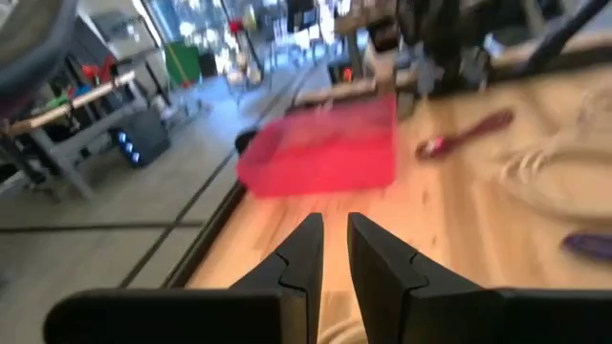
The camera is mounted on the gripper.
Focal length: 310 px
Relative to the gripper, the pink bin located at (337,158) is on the right.
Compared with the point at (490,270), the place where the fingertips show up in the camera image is higher.
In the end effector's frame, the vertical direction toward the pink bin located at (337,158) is down.
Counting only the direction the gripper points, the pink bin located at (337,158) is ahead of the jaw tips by 31.7 centimeters.
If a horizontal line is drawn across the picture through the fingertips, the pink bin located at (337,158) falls above it.
